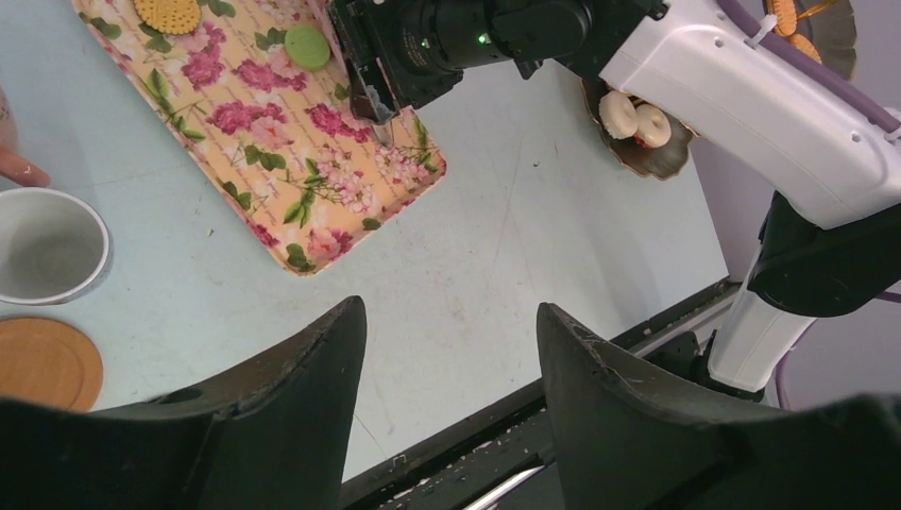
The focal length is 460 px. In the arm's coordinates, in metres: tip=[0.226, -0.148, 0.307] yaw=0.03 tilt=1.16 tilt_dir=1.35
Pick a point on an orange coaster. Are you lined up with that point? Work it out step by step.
Orange coaster: at (43, 362)
Where the gripper would land if lowered straight down: (283, 338)
Gap right in the picture: about -0.162 m
Gap up in the picture: about -0.019 m
Picture right, in the arm's axes = (cos(yaw), sin(yaw)) = (cos(0.03), sin(0.03)) = (1.000, 0.030)
Picture up, in the arm's axes = (-sin(yaw), cos(yaw)) = (-0.030, 1.000)
Move = gap right * picture right + gap up * picture up = -0.162 * (1.000, 0.030) + (-0.019) * (-0.030, 1.000) = (-0.161, -0.024) m
Goal = tip + move = (0.226, -0.148) + (-0.161, -0.024) = (0.065, -0.172) m
Distance to move = sqrt((-0.161)^2 + (-0.024)^2) = 0.163 m
Lined up (within 0.02 m)? 0.163 >= 0.02, so no
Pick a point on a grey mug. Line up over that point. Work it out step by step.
Grey mug: at (48, 244)
Where the gripper would land if lowered straight down: (283, 338)
Gap right in the picture: about -0.166 m
Gap up in the picture: about 0.062 m
Picture right, in the arm's axes = (cos(yaw), sin(yaw)) = (cos(0.03), sin(0.03)) = (1.000, 0.030)
Picture up, in the arm's axes = (-sin(yaw), cos(yaw)) = (-0.030, 1.000)
Move = gap right * picture right + gap up * picture up = -0.166 * (1.000, 0.030) + 0.062 * (-0.030, 1.000) = (-0.168, 0.057) m
Goal = tip + move = (0.226, -0.148) + (-0.168, 0.057) = (0.058, -0.091) m
Distance to move = sqrt((-0.168)^2 + 0.057^2) = 0.177 m
Already lined up (within 0.02 m)? 0.177 >= 0.02, so no
